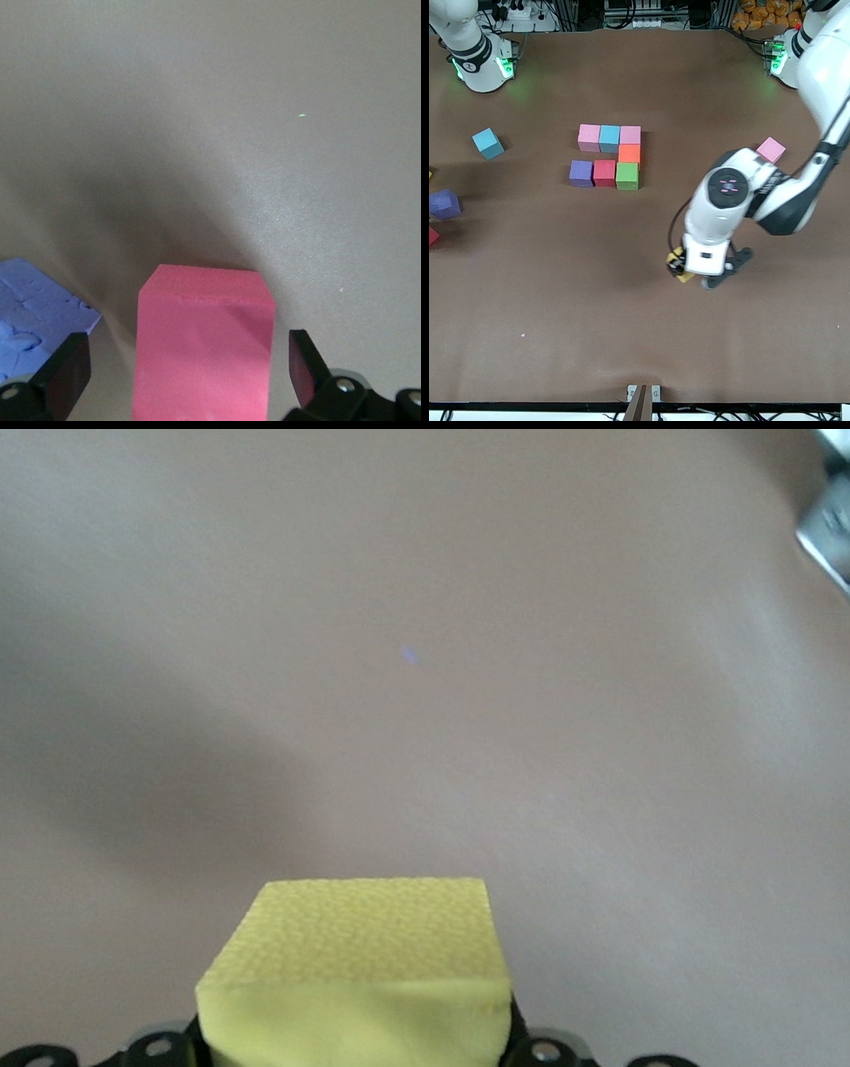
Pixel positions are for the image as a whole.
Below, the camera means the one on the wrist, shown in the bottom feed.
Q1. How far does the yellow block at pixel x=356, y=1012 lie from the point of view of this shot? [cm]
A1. 11.1cm.

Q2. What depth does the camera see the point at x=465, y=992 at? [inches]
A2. 4.4in.

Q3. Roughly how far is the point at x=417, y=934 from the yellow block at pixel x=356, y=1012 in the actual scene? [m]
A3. 0.026m.

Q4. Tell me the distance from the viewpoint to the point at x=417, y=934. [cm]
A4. 13.3cm.

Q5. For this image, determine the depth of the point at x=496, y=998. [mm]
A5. 114mm.

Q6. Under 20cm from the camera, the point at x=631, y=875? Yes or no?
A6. No.

